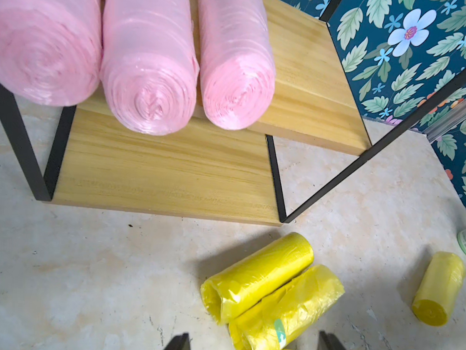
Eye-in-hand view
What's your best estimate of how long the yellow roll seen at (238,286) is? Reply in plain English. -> Best guess, 14.6 cm.
